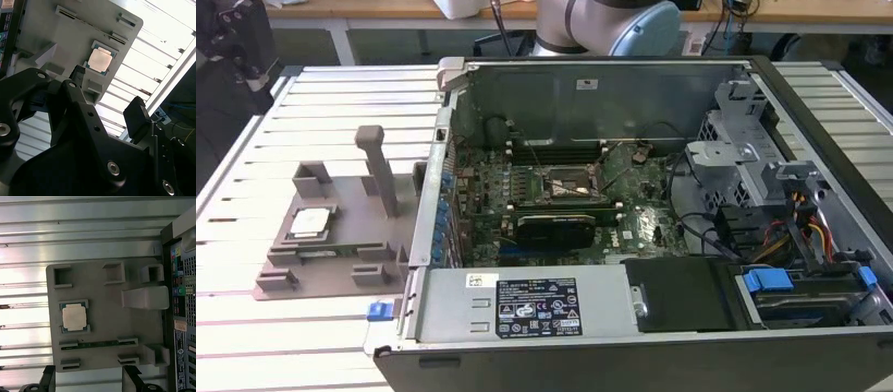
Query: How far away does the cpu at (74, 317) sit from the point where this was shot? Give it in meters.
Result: Roughly 0.347m.
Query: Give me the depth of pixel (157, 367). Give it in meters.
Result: Roughly 0.390m.
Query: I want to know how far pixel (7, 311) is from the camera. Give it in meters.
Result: Roughly 0.351m.
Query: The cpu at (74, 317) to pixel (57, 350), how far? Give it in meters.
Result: Roughly 0.074m.
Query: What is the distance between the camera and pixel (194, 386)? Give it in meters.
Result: Roughly 0.350m.
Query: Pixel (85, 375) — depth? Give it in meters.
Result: Roughly 0.369m.
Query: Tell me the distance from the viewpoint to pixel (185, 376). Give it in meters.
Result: Roughly 0.376m.
